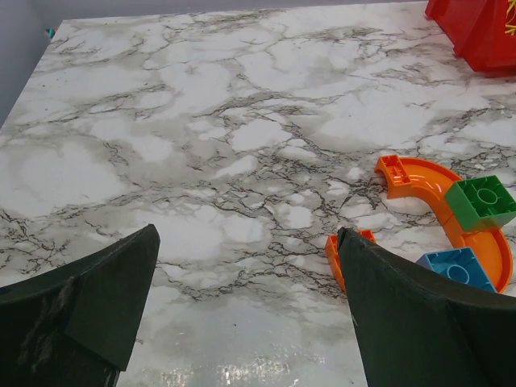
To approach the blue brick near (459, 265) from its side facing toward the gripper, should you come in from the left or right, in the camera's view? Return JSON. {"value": "left"}
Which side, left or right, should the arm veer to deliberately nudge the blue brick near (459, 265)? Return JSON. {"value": "right"}
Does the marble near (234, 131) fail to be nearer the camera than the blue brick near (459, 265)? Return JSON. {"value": "yes"}
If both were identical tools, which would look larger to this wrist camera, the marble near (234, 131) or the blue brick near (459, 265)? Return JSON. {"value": "the blue brick"}
